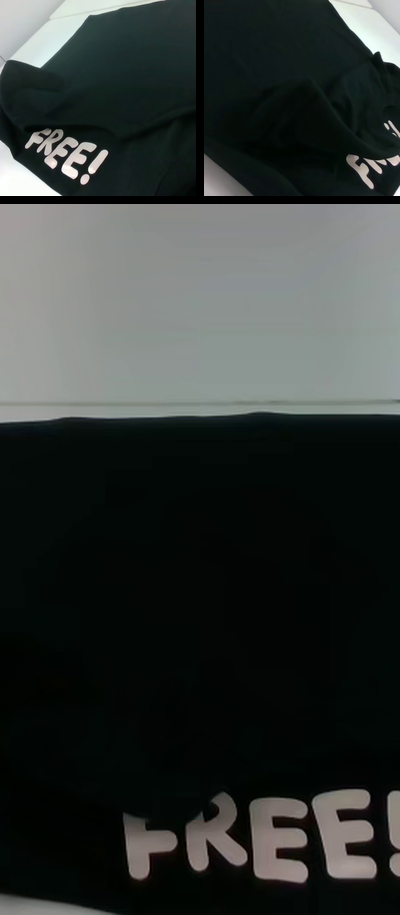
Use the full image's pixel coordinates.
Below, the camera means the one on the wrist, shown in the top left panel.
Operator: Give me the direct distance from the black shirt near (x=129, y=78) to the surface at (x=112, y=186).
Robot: ~185 millimeters
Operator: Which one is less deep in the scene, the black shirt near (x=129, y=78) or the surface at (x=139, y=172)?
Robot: The surface at (x=139, y=172)
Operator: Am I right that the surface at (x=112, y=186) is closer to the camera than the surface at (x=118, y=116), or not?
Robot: Yes
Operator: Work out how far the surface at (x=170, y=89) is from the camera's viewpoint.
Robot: ~341 millimeters
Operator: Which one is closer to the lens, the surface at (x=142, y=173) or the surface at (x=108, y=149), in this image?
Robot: The surface at (x=142, y=173)
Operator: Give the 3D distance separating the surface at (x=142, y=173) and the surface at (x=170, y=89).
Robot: ~126 millimeters
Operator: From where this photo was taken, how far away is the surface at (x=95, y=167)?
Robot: ~311 millimeters
